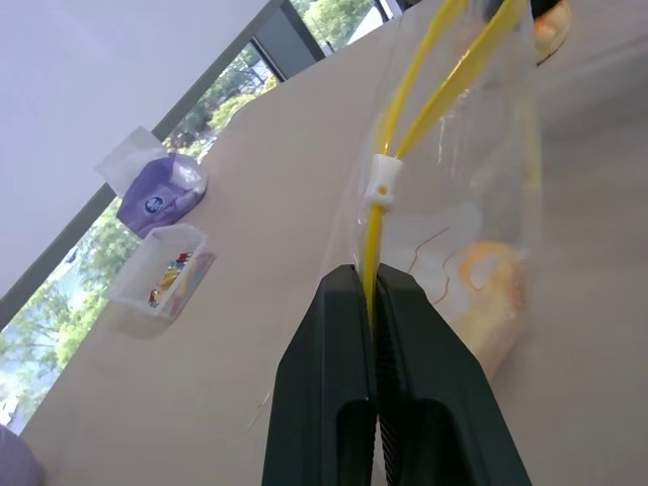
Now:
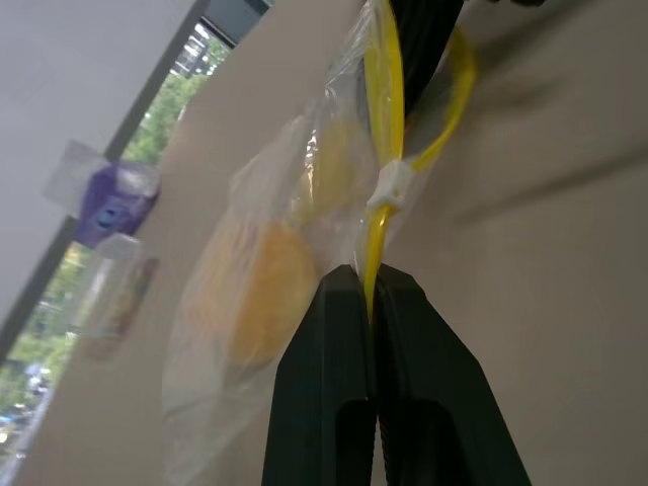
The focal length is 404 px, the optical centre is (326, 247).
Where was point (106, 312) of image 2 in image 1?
[161, 292]
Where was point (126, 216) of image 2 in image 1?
[171, 206]
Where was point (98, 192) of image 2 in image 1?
[152, 180]
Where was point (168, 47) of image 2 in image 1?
[219, 54]
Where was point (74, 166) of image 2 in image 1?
[133, 151]
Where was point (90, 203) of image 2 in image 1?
[144, 187]
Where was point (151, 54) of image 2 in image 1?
[202, 57]
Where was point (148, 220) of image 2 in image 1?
[190, 213]
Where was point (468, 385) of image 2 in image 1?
on the gripper
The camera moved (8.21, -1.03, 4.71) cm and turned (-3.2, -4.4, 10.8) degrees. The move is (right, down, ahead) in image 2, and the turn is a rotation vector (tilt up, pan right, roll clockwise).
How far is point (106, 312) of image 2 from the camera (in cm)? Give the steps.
In image 1: (161, 292)
Lens distortion: small
With the camera's turn undone = (161, 292) rotated by (3.2, 4.4, -10.8) degrees = (206, 295)
Parallax in x = 206 - 106 = 100 px
Pixels from centre = 206 - 326 = -120 px
Depth = (focal length * move right - pixels from centre * move ahead) / parallax = (404 * 8.21 - (-120) * 4.71) / 100 = (3316.84 - (-565.2)) / 100 = 3882.04 / 100 = 38.8 cm
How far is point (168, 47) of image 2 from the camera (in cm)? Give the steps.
In image 1: (219, 54)
Lens distortion: small
With the camera's turn undone = (219, 54) rotated by (3.2, 4.4, -10.8) degrees = (213, 51)
Parallax in x = 213 - 168 = 45 px
Pixels from centre = 213 - 326 = -113 px
Depth = (focal length * move right - pixels from centre * move ahead) / parallax = (404 * 8.21 - (-113) * 4.71) / 45 = (3316.84 - (-532.23)) / 45 = 3849.07 / 45 = 85.5 cm
